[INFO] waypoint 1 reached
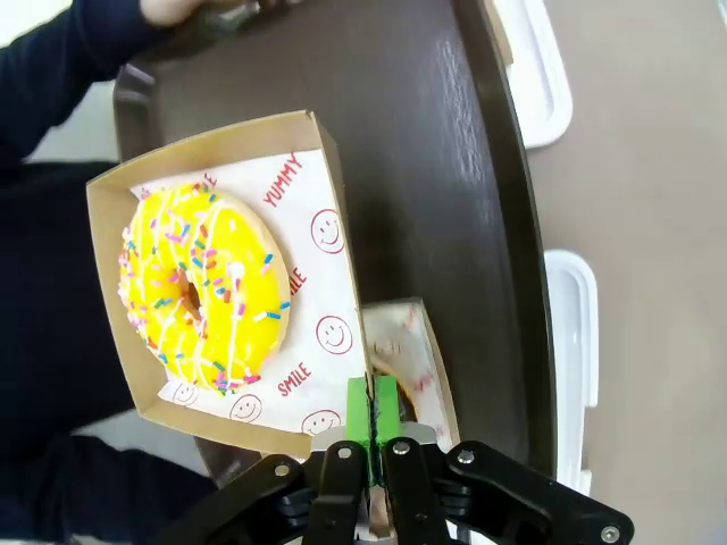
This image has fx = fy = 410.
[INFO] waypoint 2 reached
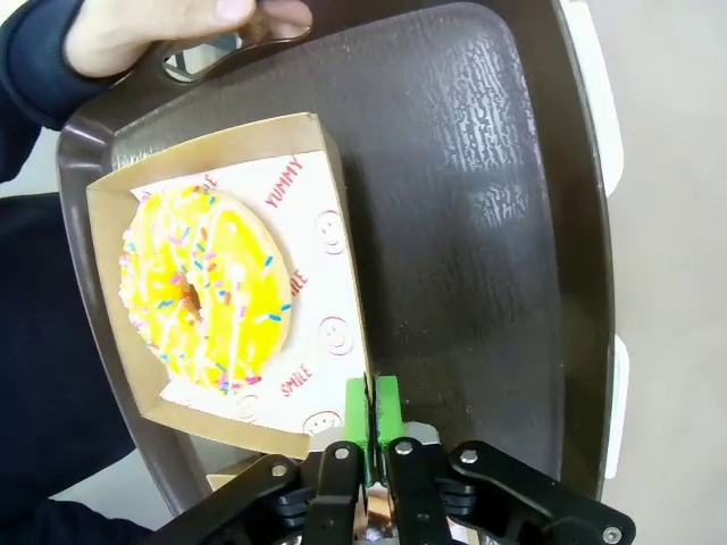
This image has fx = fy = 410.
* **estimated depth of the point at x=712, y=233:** 28.7 cm.
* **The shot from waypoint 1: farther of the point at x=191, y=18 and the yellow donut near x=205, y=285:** The point at x=191, y=18.
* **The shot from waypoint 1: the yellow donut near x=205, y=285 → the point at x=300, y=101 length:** 15.5 cm.
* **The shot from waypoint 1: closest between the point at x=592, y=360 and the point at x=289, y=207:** The point at x=289, y=207.
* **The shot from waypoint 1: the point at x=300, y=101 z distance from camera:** 25.0 cm.
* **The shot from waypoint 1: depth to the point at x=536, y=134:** 36.5 cm.
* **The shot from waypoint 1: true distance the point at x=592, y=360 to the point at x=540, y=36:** 34.5 cm.
